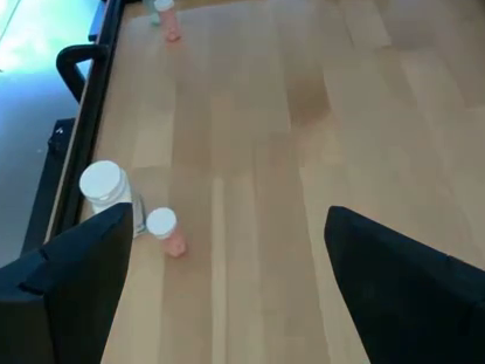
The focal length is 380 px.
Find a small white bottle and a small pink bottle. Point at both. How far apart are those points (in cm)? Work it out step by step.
Small white bottle: at (105, 187), depth: about 33.4 cm
Small pink bottle: at (163, 227), depth: about 32.6 cm
Gap across the image: about 6.1 cm
Depth gap = 33.4 - 32.6 = 0.8 cm
Straight-line distance = sqrt(gap across the image^2 + depth gap^2) = sqrt(6.1^2 + 0.8^2) = 6.2 cm
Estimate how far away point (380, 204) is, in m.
0.365
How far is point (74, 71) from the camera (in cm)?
56.1
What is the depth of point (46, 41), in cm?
218.8
